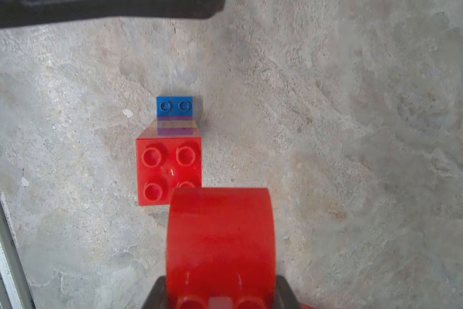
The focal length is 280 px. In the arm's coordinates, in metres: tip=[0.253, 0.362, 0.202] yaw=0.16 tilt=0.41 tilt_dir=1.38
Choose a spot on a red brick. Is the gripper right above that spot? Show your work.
Red brick: at (220, 241)
Spot straight below the gripper: (221, 289)
Error right in the image ≈ -0.002 m
Error up in the image ≈ 0.020 m
Image right, in the arm's axes = (cos(yaw), sin(yaw)) = (cos(0.16), sin(0.16)) = (0.987, 0.159)
Image up, in the arm's axes = (-sin(yaw), cos(yaw)) = (-0.159, 0.987)
Move = error right · image right + error up · image up = -0.002 · (0.987, 0.159) + 0.020 · (-0.159, 0.987) = (-0.005, 0.019) m
New position = tip + move = (0.253, 0.362) + (-0.005, 0.019) = (0.248, 0.381) m
Length of the move = √((-0.005)² + 0.019²) = 0.01965 m
Lined up (within 0.02 m)? 0.01965 < 0.02, so yes
